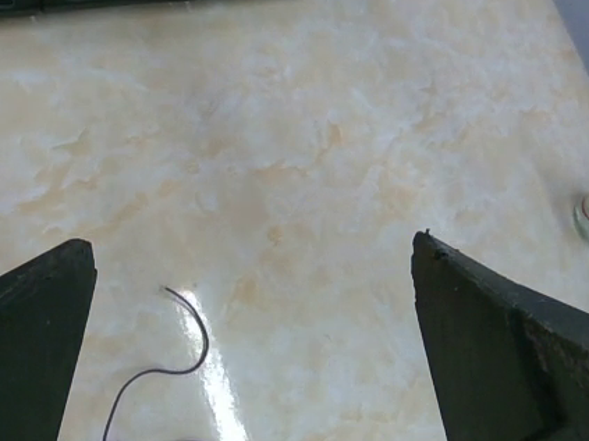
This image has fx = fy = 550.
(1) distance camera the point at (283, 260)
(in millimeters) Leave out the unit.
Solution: 412
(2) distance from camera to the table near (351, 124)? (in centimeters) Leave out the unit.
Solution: 48.2
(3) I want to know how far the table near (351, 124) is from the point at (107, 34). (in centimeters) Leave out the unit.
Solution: 21.8
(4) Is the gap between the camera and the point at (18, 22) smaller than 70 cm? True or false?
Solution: True.
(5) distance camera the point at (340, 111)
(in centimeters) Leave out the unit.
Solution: 47.8
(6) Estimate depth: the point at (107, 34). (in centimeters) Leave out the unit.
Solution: 38.2
